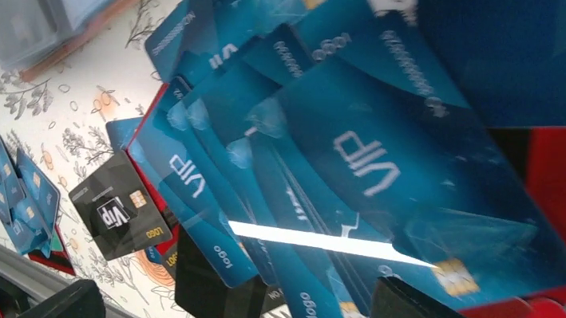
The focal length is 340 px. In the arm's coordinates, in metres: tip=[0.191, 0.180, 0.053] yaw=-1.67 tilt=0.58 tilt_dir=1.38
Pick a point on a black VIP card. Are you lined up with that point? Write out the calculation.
Black VIP card: at (121, 212)
Where the gripper would land: (302, 231)
Offset right in the picture ≈ -0.115 m
Offset up in the picture ≈ -0.028 m (as if seen from straight overhead; perspective puts the point's pixel above the landing spot)
Picture right, in the arm's axes = (cos(yaw), sin(yaw)) = (cos(-1.67), sin(-1.67)) = (-0.099, -0.995)
Picture up, in the arm's axes = (-sin(yaw), cos(yaw)) = (0.995, -0.099)
Move = offset right × picture right + offset up × picture up = -0.115 × (-0.099, -0.995) + (-0.028) × (0.995, -0.099) = (-0.016, 0.117) m
Target = tip + move = (0.191, 0.180) + (-0.016, 0.117) = (0.175, 0.297) m
Distance to move = √((-0.016)² + 0.117²) = 0.118 m
Lined up (within 0.02 m)? 0.118 ≥ 0.02, so no
